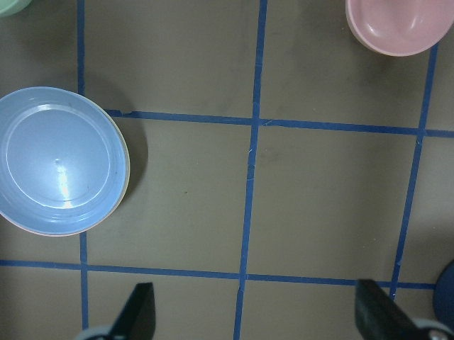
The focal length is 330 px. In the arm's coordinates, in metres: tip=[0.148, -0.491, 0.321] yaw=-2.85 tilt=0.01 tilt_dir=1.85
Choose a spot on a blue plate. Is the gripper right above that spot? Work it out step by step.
Blue plate: pixel (65, 159)
Going straight down, the gripper lands at: (237, 181)
Error right in the picture ≈ -0.245 m
Error up in the picture ≈ 0.039 m
Picture right, in the arm's axes = (cos(yaw), sin(yaw)) = (cos(-2.85), sin(-2.85)) = (-0.958, -0.287)
Picture up, in the arm's axes = (-sin(yaw), cos(yaw)) = (0.287, -0.958)
Move = error right × picture right + error up × picture up = -0.245 × (-0.958, -0.287) + 0.039 × (0.287, -0.958) = (0.246, 0.033) m
Goal = tip + move = (0.148, -0.491) + (0.246, 0.033) = (0.394, -0.458) m
Length of the move = √(0.246² + 0.033²) = 0.248 m
Lined up (within 0.02 m)? 0.248 ≥ 0.02, so no
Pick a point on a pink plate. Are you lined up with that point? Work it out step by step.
Pink plate: pixel (394, 27)
Going straight down, the gripper lands at: (237, 181)
Error right in the picture ≈ 0.213 m
Error up in the picture ≈ 0.206 m
Picture right, in the arm's axes = (cos(yaw), sin(yaw)) = (cos(-2.85), sin(-2.85)) = (-0.958, -0.287)
Picture up, in the arm's axes = (-sin(yaw), cos(yaw)) = (0.287, -0.958)
Move = error right × picture right + error up × picture up = 0.213 × (-0.958, -0.287) + 0.206 × (0.287, -0.958) = (-0.145, -0.258) m
Goal = tip + move = (0.148, -0.491) + (-0.145, -0.258) = (0.003, -0.749) m
Length of the move = √((-0.145)² + (-0.258)²) = 0.296 m
Lined up (within 0.02 m)? 0.296 ≥ 0.02, so no
